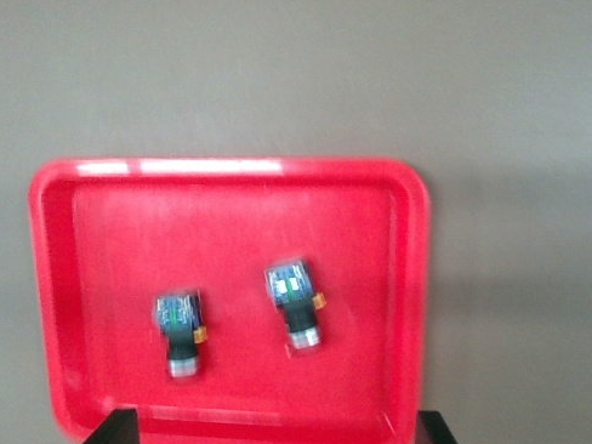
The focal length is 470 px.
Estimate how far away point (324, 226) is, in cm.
40.6
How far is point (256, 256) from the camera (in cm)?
41.7
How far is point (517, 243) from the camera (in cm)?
39.4
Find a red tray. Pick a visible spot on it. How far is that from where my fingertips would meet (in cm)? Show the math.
Where the fingertips would meet: at (277, 439), depth ≈ 16.4 cm
Red tray: at (231, 182), depth ≈ 40.2 cm
Forward = object depth - fingertip depth = 40.2 - 16.4 = 23.8 cm
Right of the fingertips ≈ -5.5 cm
Down from the fingertips ≈ -12.9 cm
Straight-line distance = √(forward² + right² + down²) = √(23.8² + (-5.5)² + (-12.9)²) = 27.6 cm
